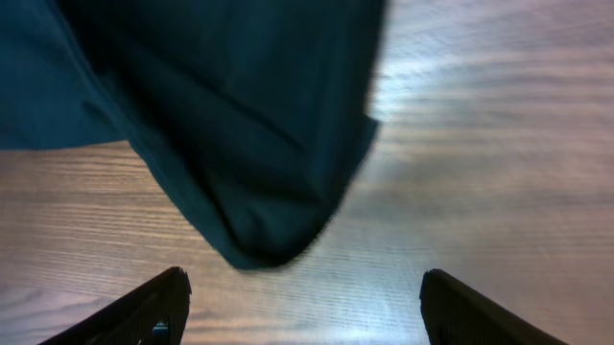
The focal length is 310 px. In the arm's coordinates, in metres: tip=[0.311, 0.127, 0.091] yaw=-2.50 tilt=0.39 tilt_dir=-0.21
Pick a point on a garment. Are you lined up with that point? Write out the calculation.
Garment: pixel (223, 80)
Spot straight below the gripper: (347, 206)
Gap right in the image ≈ -0.082 m
Gap up in the image ≈ 0.077 m
Image right, in the arm's axes = (cos(yaw), sin(yaw)) = (cos(-2.50), sin(-2.50)) = (-0.801, -0.598)
Image up, in the arm's axes = (-sin(yaw), cos(yaw)) = (0.598, -0.801)
Move = gap right × image right + gap up × image up = -0.082 × (-0.801, -0.598) + 0.077 × (0.598, -0.801) = (0.112, -0.013) m
Goal = tip + move = (0.311, 0.127) + (0.112, -0.013) = (0.423, 0.114) m
Length of the move = √(0.112² + (-0.013)²) = 0.113 m
Lined up (within 0.02 m)? 0.113 ≥ 0.02, so no
